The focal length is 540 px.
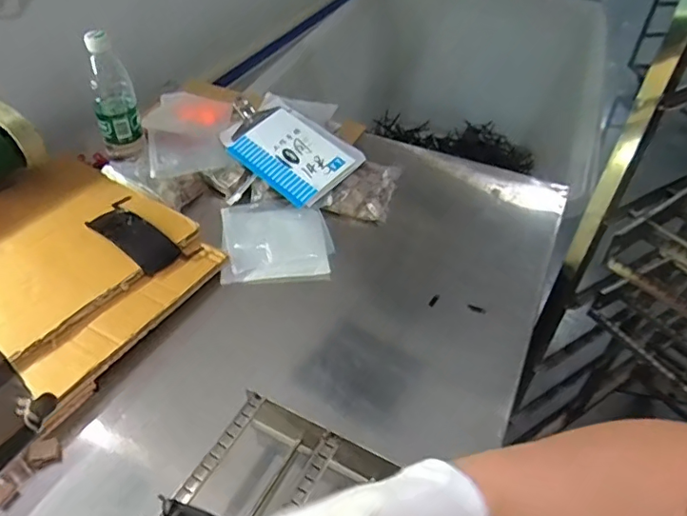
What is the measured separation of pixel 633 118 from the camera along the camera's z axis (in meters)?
1.169

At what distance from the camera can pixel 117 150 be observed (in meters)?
0.874

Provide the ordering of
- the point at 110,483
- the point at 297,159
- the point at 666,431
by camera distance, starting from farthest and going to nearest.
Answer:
the point at 297,159, the point at 110,483, the point at 666,431

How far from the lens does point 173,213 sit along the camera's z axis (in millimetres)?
781

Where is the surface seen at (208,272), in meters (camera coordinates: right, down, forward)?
(-0.183, 0.020, 0.726)

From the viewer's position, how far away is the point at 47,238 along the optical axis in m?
0.752

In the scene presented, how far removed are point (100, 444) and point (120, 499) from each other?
7.2cm

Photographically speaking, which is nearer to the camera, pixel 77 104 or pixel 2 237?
pixel 2 237

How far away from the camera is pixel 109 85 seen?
821mm

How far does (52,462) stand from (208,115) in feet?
2.193

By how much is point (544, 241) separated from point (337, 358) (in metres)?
0.479

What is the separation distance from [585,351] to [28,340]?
0.884 metres

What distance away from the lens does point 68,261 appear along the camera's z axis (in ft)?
2.361

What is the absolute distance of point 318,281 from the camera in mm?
751

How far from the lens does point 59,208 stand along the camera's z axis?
2.612 ft

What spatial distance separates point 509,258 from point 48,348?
29.90 inches

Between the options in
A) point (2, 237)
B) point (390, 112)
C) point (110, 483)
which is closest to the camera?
point (110, 483)

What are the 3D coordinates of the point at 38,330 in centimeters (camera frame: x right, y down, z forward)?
(-35.8, 8.6, 62.9)

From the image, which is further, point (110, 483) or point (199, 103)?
point (199, 103)

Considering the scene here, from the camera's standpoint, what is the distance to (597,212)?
703mm

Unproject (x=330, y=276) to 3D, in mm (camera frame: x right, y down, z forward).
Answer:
(-18, 26, 754)

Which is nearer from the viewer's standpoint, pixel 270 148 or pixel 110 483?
pixel 110 483

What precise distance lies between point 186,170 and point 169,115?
211mm
